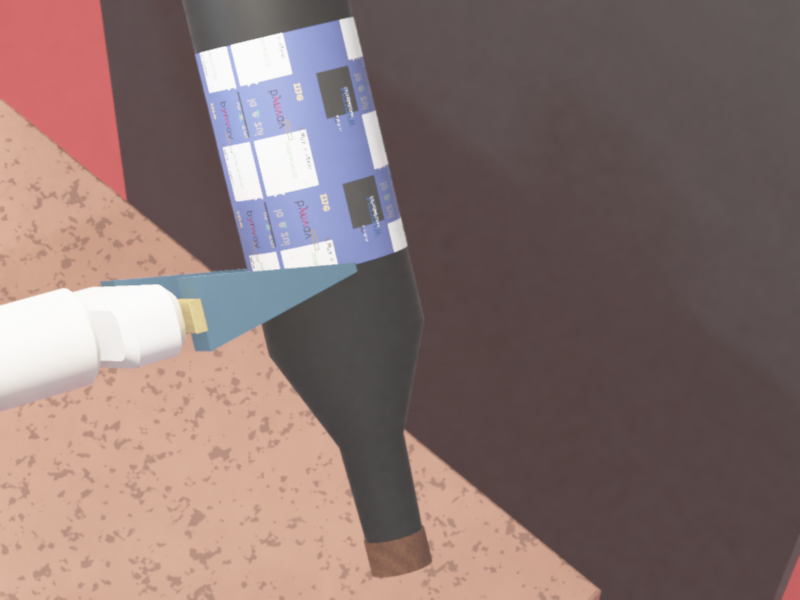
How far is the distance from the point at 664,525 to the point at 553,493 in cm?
14.7

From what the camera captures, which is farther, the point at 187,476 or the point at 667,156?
the point at 667,156

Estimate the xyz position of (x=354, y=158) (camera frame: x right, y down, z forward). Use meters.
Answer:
(-0.021, -0.065, 1.092)

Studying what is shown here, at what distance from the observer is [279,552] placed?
56.44 inches

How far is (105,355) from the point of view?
1049 mm

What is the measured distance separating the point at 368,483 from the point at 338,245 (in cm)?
11.8

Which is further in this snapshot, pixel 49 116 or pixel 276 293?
pixel 49 116

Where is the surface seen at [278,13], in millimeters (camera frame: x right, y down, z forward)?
(-55, -130, 1076)

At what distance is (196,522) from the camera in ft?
4.732

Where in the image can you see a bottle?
(323,215)

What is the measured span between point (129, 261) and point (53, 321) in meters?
0.496

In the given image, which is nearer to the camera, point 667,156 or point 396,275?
point 396,275

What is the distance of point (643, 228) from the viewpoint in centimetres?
168.9

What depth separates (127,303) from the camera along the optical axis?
1026 mm

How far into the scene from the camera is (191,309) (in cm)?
102.9

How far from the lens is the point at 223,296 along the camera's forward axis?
3.418 ft

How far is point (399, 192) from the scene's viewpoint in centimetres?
192.9

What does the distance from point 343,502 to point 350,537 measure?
0.024m
